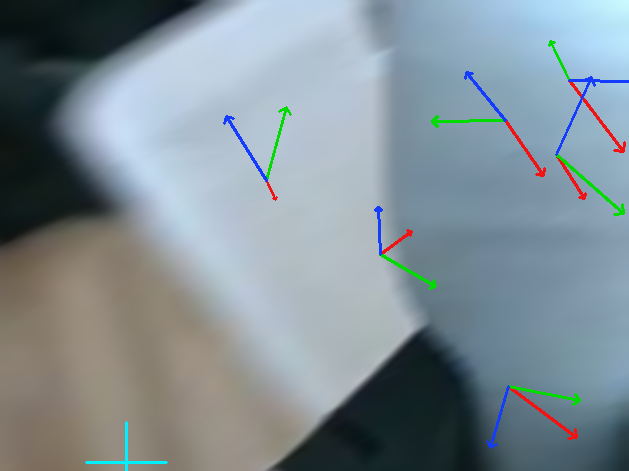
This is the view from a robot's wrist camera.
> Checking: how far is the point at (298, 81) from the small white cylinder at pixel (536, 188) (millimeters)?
234 mm
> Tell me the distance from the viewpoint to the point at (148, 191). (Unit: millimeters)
273 mm
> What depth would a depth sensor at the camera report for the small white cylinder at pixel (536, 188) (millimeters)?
78 mm
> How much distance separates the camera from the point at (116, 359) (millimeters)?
499 mm
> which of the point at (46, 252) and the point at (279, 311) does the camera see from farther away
The point at (46, 252)
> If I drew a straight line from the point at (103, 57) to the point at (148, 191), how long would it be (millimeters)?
87 mm
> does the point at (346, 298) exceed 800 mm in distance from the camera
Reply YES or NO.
NO
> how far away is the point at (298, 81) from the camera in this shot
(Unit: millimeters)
305 mm
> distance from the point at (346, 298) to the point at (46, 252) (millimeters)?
266 mm
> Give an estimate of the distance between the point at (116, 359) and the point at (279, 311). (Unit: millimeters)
183 mm
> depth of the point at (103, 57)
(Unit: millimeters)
337 mm
